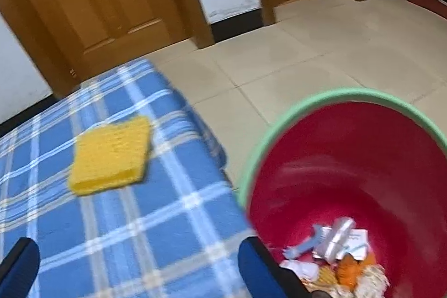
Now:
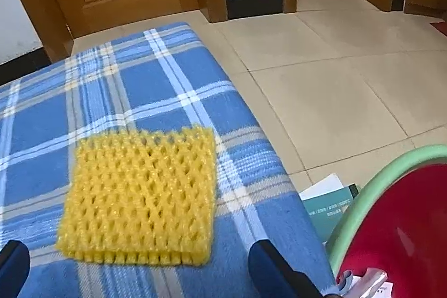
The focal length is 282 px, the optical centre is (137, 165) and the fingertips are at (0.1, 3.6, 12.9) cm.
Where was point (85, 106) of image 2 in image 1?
[83, 121]
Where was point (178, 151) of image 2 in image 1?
[129, 130]
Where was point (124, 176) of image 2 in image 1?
[101, 147]
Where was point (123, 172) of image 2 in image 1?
[101, 145]
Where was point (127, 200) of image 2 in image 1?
[104, 159]
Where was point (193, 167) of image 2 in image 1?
[135, 134]
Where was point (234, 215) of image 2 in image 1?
[160, 156]
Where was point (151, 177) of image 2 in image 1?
[115, 146]
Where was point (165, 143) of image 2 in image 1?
[123, 128]
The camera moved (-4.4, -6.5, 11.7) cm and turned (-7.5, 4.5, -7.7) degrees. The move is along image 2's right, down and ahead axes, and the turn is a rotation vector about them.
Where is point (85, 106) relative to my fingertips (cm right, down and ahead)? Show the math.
Match in image 1: (83, 121)
Lens distortion: small
Corrected for the turn = (83, 121) rotated by (7.5, -4.5, 7.7) degrees = (67, 72)
Shift in y = 72 − 106 = -34 px
Pixels from centre = 72 − 165 = -93 px
Depth = (focal length × move down − pixels from centre × move ahead) / shift = (282 × (-6.5) − (-93) × 11.7) / (-34) = (-1833 − (-1088.1)) / (-34) = -744.9 / (-34) = 21.9 cm
Right of the camera ≈ -4.1 cm
Down from the camera ≈ -4.7 cm
From the fingertips = (right, down, depth) − fingertips = (-4.1, -4.7, 21.9) − (0.1, 3.6, 12.9) = (-4.2, -8.3, 9.0) cm
Between the fingers? no
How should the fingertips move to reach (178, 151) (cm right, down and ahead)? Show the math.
Match in image 1: (129, 130)
Lens distortion: small
Corrected for the turn = (129, 130) rotated by (7.5, -4.5, 7.7) degrees = (114, 89)
Shift in x = 114 − 178 = -64 px
Pixels from centre = 114 − 137 = -23 px
Depth = (focal length × move right − pixels from centre × move ahead) / shift = (282 × (-4.4) − (-23) × 11.7) / (-64) = (-1240.8 − (-269.1)) / (-64) = -971.7 / (-64) = 15.2 cm
Right of the camera = (x − centre x) × depth / focal length = (178 − 137) × 15.2 / 282 = 2.2 cm
Down from the camera = (y − centre y) × depth / focal length = (151 − 165) × 15.2 / 282 = -0.8 cm
From the fingertips = (right, down, depth) − fingertips = (2.2, -0.8, 15.2) − (0.1, 3.6, 12.9) = (2.1, -4.4, 2.3) cm
Between the fingers? no
